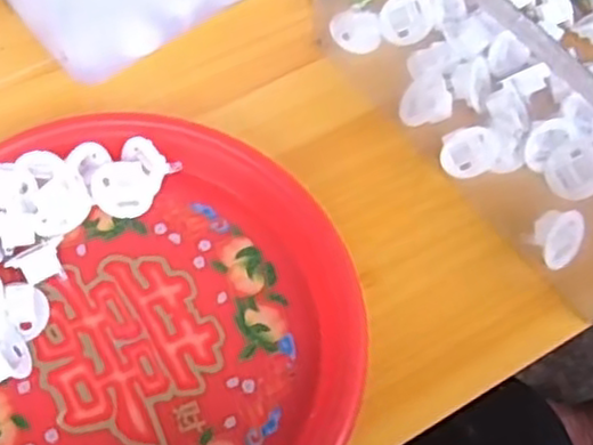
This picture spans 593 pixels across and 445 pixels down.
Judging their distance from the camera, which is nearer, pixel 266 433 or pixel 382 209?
pixel 266 433

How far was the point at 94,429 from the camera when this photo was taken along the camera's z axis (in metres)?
0.370

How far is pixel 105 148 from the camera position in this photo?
425mm

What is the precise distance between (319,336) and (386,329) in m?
0.037

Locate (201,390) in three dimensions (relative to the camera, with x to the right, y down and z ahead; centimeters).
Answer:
(-4.8, 8.5, 38.6)

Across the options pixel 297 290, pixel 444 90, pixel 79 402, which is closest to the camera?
pixel 79 402

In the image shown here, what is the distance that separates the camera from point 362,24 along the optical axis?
49.6 centimetres

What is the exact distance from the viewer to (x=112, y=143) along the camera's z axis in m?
0.427

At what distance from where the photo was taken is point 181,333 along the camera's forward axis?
0.398 metres

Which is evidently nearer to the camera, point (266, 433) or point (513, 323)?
point (266, 433)

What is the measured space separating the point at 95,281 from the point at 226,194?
8.7 centimetres

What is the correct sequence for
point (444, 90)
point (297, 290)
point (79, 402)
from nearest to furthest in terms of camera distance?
1. point (79, 402)
2. point (297, 290)
3. point (444, 90)

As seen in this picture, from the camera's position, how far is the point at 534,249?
1.468 feet

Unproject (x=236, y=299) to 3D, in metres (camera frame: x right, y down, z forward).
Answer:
(-0.032, 0.041, 0.411)

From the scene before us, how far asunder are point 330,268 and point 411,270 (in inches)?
2.01

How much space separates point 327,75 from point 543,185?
0.142 metres

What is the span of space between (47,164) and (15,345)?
0.098 meters

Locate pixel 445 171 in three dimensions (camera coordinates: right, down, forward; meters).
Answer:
(0.085, -0.029, 0.461)

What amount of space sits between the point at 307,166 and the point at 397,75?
0.295ft

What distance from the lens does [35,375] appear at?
14.84 inches

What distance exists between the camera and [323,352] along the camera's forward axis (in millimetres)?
401

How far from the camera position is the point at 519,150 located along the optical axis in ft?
1.541

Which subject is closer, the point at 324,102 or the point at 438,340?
the point at 438,340
